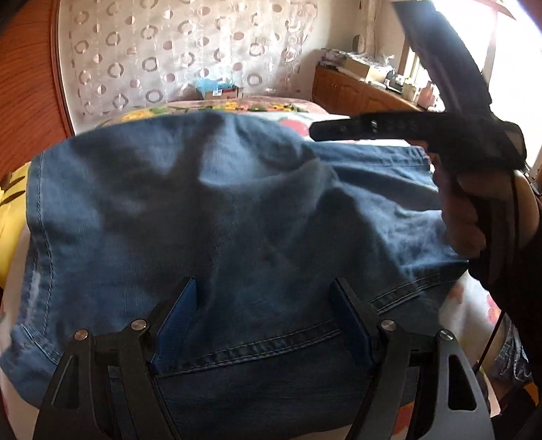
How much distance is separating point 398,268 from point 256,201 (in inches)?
4.21

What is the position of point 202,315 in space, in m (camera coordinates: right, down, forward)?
(-0.035, 0.049, 0.100)

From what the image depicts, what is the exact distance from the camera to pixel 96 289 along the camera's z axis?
0.095 m

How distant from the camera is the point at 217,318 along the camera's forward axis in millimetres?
100

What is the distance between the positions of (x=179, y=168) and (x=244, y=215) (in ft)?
0.210

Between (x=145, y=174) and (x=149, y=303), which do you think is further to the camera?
(x=145, y=174)

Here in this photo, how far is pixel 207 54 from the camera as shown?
1426 millimetres

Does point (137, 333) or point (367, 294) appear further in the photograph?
point (367, 294)

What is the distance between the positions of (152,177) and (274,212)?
3.70 inches

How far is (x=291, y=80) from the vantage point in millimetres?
1821

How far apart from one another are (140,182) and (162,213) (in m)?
0.036

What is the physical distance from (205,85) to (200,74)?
13.6cm

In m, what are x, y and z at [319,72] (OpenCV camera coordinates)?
(0.491, -1.474, 1.793)

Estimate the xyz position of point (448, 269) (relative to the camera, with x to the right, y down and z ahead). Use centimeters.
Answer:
(16.3, 4.3, 14.8)

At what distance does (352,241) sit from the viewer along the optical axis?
0.457 ft

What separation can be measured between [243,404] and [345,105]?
2.018 metres

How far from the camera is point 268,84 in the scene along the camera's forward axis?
1.782 metres

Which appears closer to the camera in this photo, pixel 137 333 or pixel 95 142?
pixel 137 333

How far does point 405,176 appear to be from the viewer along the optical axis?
27.6 cm

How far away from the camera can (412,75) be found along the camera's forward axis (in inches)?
50.93

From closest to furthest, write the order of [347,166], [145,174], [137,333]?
[137,333] < [145,174] < [347,166]

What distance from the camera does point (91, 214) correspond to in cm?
12.0

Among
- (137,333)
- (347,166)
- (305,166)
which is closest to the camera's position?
(137,333)
